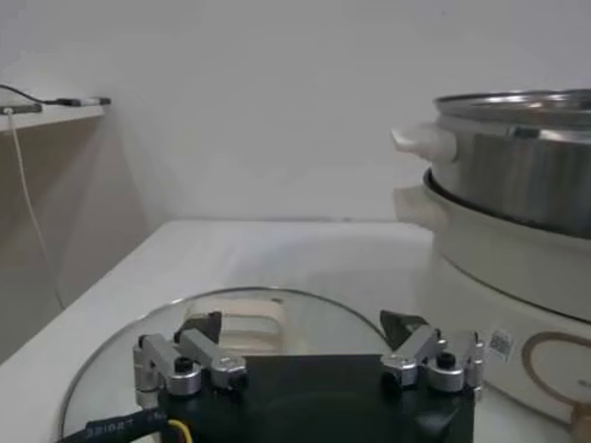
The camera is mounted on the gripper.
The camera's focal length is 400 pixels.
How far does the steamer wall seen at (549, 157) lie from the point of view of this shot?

0.241 m

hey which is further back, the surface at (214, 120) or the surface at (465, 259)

the surface at (214, 120)

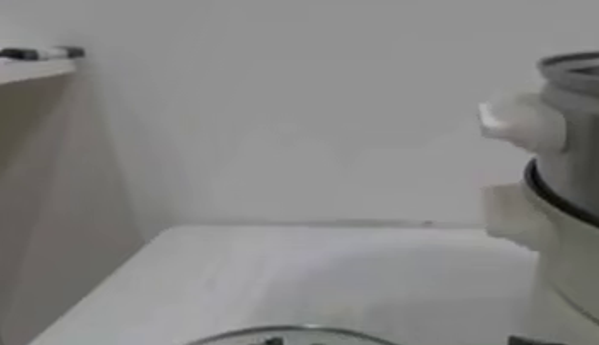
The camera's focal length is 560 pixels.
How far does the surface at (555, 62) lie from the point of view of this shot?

0.376 m

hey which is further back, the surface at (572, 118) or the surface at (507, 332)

the surface at (507, 332)

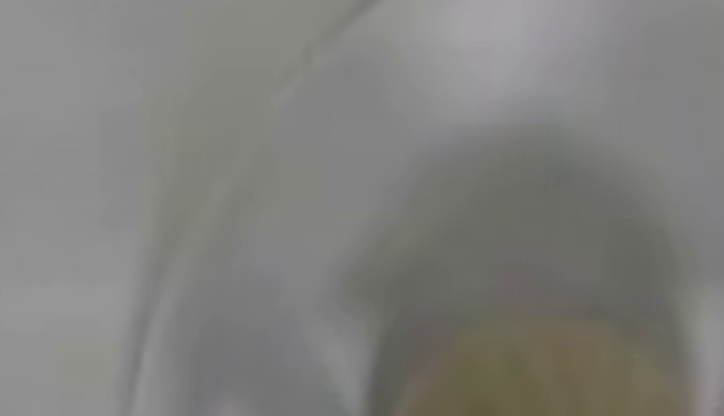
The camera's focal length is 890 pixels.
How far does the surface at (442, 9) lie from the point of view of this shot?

0.227 m

